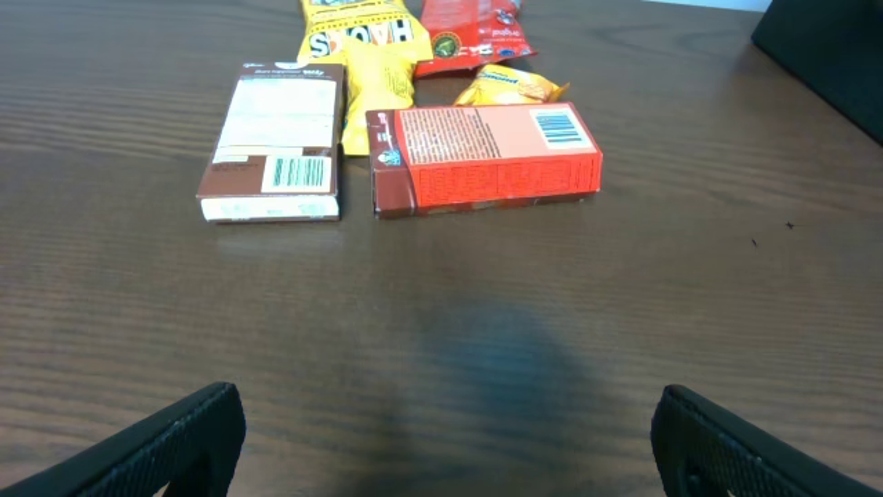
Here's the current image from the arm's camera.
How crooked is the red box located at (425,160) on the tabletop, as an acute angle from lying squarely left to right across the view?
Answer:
11°
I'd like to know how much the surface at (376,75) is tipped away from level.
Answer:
3°
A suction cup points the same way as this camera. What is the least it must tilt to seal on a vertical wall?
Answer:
51°
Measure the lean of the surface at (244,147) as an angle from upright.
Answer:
89°
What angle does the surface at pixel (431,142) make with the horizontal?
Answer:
2°
